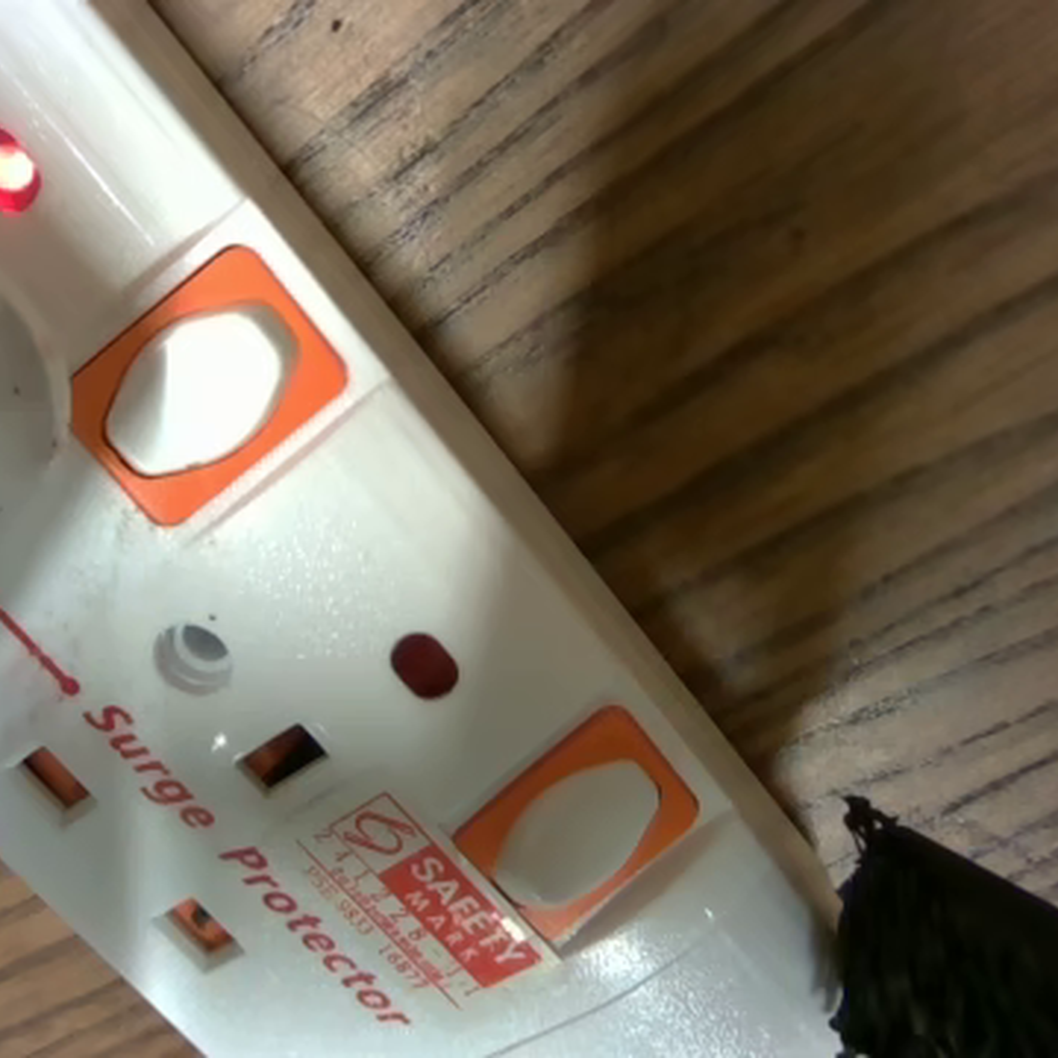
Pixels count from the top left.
What's the depth of the counter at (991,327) in this frame (cm)? Return JSON.
Answer: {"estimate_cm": 9.2}
the depth at the orange-framed switch (cm)? Return JSON.
Answer: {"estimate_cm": 8.0}
For the log: distance between the orange-framed switch at (204,386) and the socket at (348,630) (cm)? Return JSON.
Answer: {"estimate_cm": 2.5}
I'd like to know the width of the orange-framed switch. [cm] Return JSON.
Answer: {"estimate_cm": 2.1}
